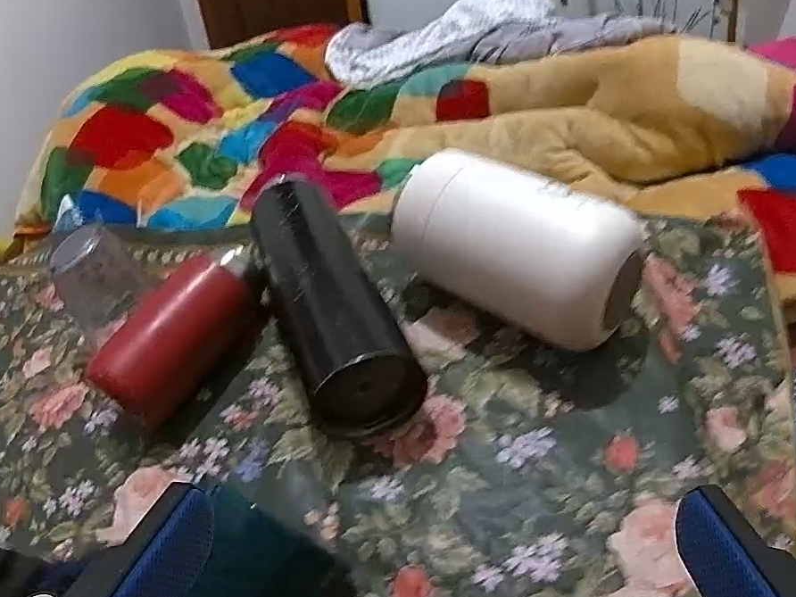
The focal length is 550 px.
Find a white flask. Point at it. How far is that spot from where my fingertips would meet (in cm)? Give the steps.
Where the fingertips would meet: at (444, 489), depth ~ 12.9 cm
White flask: at (534, 252), depth ~ 27.0 cm
Ahead = object depth - fingertip depth = 27.0 - 12.9 = 14.1 cm
Right of the fingertips ~ 4.6 cm
Down from the fingertips ~ -7.9 cm
Total distance = sqrt(ahead**2 + right**2 + down**2) = sqrt(14.1**2 + 4.6**2 + (-7.9)**2) = 16.8 cm
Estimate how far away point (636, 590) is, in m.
0.215
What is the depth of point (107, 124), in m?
0.697
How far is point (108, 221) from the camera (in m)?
0.614
